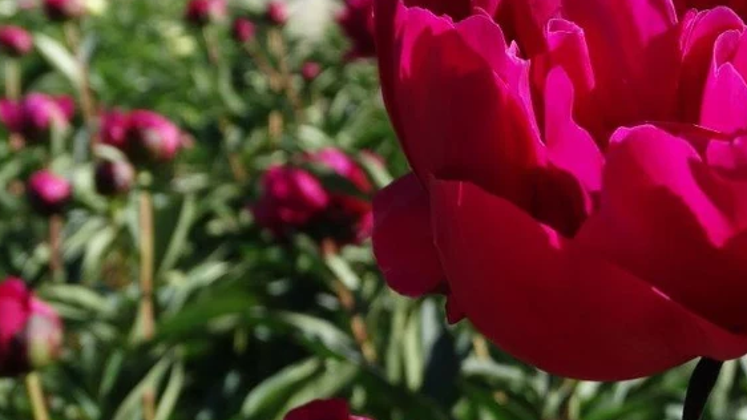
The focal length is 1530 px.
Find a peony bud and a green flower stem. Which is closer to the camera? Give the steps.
Peony bud: pixel (15, 331), depth ≈ 63.5 cm
Green flower stem: pixel (146, 266), depth ≈ 78.9 cm
Compare the depths: 63.5 < 78.9
Answer: peony bud
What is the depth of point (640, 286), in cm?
33.7
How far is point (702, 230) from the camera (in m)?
0.342
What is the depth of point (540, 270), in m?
0.339
